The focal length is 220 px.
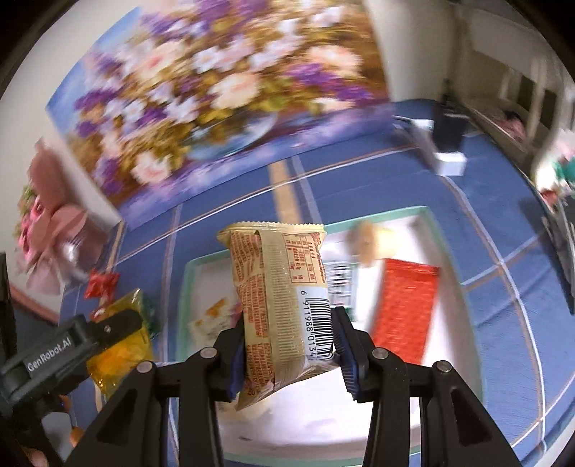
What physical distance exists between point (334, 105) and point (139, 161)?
35.6cm

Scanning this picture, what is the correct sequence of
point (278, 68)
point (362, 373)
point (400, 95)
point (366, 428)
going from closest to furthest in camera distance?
1. point (362, 373)
2. point (366, 428)
3. point (278, 68)
4. point (400, 95)

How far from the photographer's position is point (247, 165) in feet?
1.19

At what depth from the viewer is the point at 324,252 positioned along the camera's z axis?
24.7 cm

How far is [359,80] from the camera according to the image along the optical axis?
261 mm

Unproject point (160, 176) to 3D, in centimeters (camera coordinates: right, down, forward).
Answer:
(-24.7, -14.3, 34.7)

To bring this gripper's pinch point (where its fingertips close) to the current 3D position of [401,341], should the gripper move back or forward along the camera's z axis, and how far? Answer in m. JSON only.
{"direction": "forward", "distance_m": 0.038}

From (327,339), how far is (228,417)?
18.7 cm

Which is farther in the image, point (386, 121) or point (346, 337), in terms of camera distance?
point (386, 121)

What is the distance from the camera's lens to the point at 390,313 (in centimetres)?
18.4

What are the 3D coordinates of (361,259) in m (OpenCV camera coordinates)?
(0.071, 0.007, 0.214)

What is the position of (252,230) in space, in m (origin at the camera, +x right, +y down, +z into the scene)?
(-0.020, -0.011, 0.111)

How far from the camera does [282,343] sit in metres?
0.08

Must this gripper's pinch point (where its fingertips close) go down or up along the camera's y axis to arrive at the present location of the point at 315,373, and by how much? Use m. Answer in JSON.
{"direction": "down", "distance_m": 0.018}

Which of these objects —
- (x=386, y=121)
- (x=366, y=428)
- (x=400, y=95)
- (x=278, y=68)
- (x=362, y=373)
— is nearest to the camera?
(x=362, y=373)

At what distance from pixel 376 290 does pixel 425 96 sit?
492 mm

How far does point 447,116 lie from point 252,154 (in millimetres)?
308

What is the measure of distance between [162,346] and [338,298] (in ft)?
0.81

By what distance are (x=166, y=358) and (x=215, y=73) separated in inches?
16.36

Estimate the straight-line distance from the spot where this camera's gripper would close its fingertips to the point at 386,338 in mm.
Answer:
103

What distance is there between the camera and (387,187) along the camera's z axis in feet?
0.88

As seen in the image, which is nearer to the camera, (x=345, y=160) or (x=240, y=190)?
(x=345, y=160)

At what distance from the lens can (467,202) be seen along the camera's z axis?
0.723ft

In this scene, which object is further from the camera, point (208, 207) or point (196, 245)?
point (208, 207)

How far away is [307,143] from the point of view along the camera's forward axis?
0.34 meters

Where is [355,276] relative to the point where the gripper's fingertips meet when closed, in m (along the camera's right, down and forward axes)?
(0.057, -0.015, 0.066)

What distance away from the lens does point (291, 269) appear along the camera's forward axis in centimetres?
9.9
